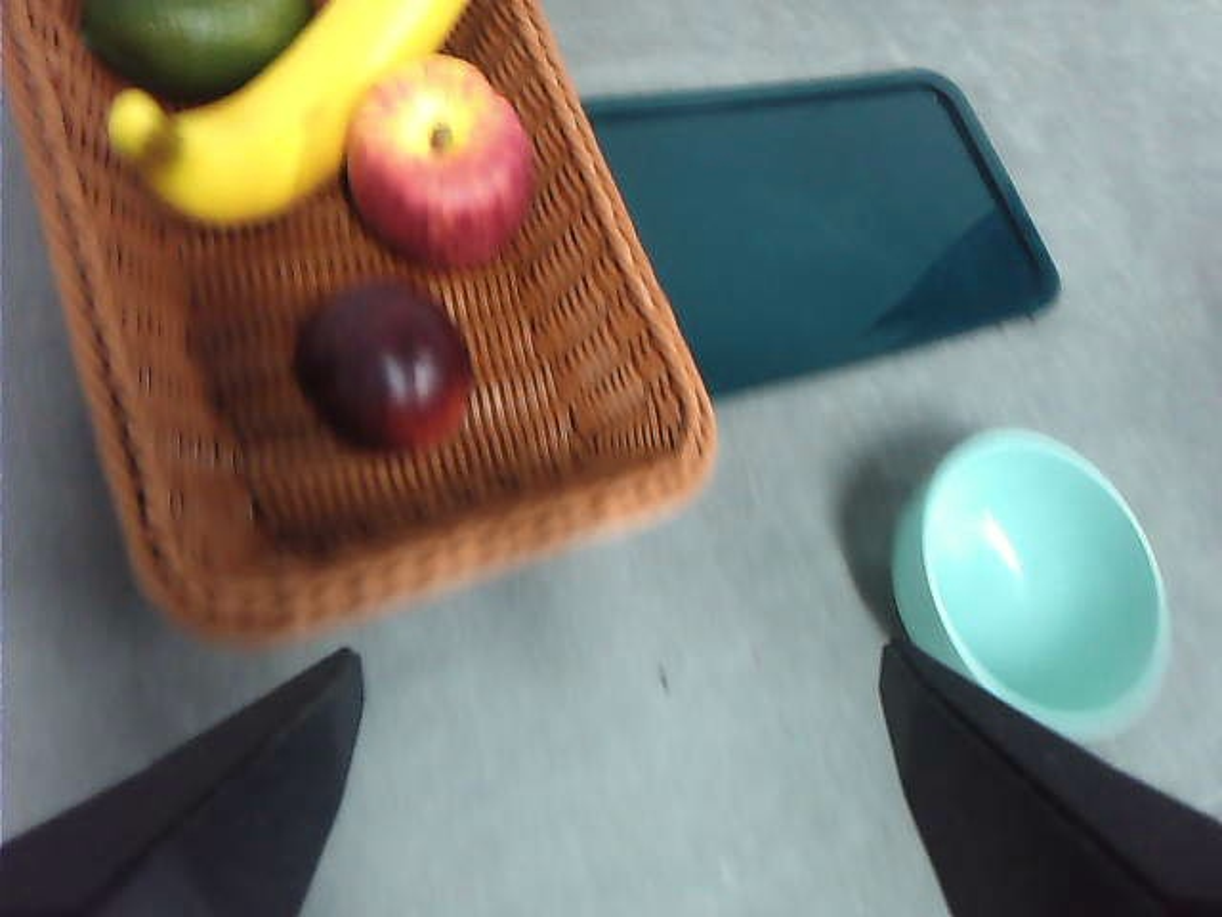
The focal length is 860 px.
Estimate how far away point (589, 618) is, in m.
0.349
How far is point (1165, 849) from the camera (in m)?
0.072
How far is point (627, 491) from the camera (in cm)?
30.3
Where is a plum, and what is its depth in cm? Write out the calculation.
Pixel: (384, 365)
Edge pixels: (351, 289), (414, 447)
Span in the image = √((414 - 351)² + (447 - 289)²) = 170 px
Actual span ≈ 5.7 cm
Distance from the camera = focal length · actual span / span in the image = 860 · 5.7 / 170 = 28.8 cm
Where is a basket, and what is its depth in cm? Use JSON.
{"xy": [631, 409], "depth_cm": 34.2}
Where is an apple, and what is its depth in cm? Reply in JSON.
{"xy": [442, 159], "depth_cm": 31.3}
